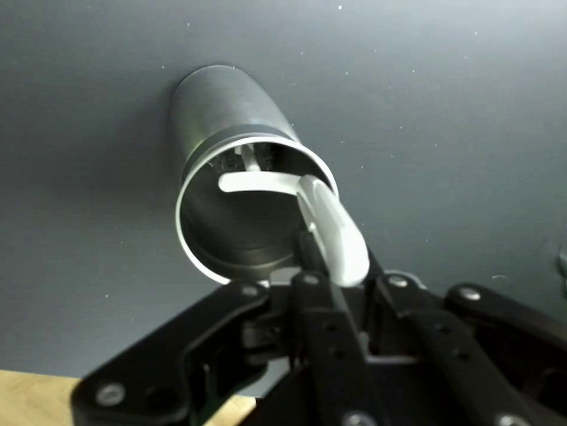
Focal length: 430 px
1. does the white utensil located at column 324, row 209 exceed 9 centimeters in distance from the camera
yes
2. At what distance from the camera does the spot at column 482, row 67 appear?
46 centimeters
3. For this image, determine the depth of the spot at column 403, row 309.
11 centimeters
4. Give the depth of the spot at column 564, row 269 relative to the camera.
61 centimeters
